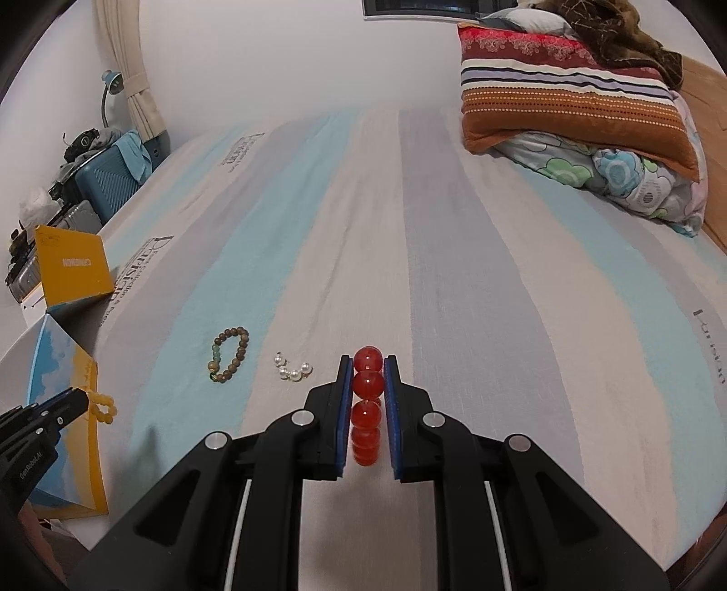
(1) Can you tell how far the spot at pixel x=591, y=305 is from the camera in centimetres? Reply in plain English.
Solution: About 27.6 centimeters.
(2) Please report the distance between the lens and the spot at pixel x=170, y=225. In centimetres, please. Reply in plain English.
Solution: Around 52.2 centimeters.
(3) What depth would a depth sensor at the camera report for the spot at pixel x=182, y=207 in centimetres? Reply in plain English.
Solution: That's 58.5 centimeters.
(4) what is distance of the spot at pixel x=422, y=173 to the camera
In centimetres, please. Reply in plain English.
Solution: The depth is 55.6 centimeters.
